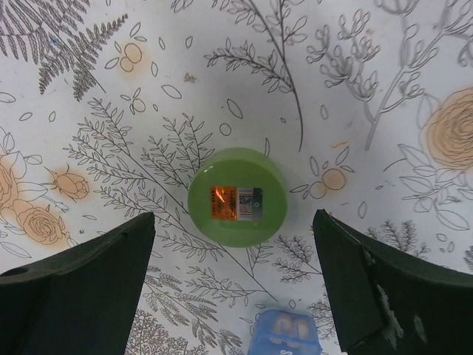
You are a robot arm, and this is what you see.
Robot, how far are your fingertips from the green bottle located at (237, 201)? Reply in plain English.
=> From the end effector fingertips to the green bottle located at (237, 201) it is 1.2 centimeters.
